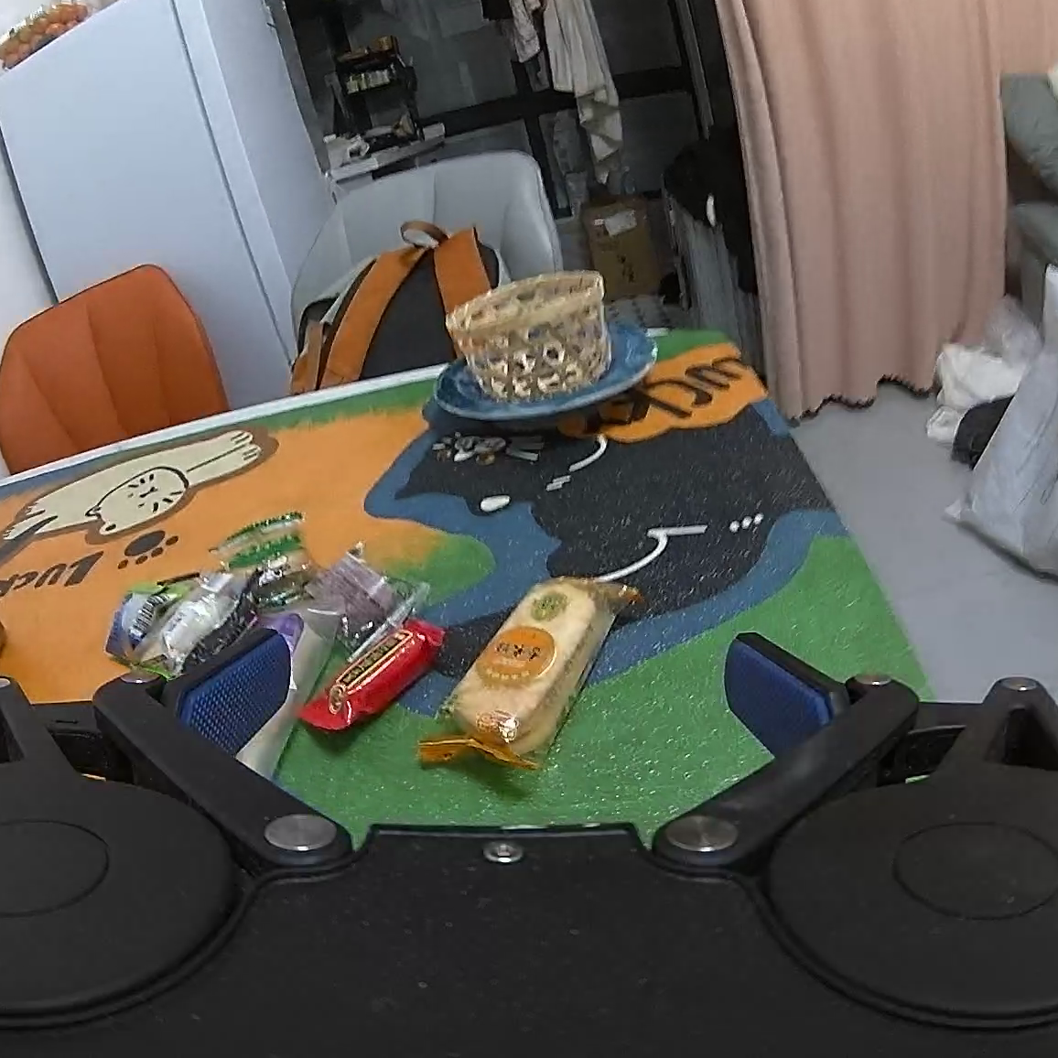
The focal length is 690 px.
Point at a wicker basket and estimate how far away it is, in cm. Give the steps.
Pixel: (531, 337)
Opposite edges: (460, 355), (605, 322)
Apparent span = √((605 - 460)² + (355 - 322)²) = 149 px
Physical span ≈ 9.8 cm
Depth = focal length × physical span / apparent span = 690 × 9.8 / 149 = 45.4 cm
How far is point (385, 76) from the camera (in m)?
2.692
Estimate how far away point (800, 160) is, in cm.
135.4
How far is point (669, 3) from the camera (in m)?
2.543
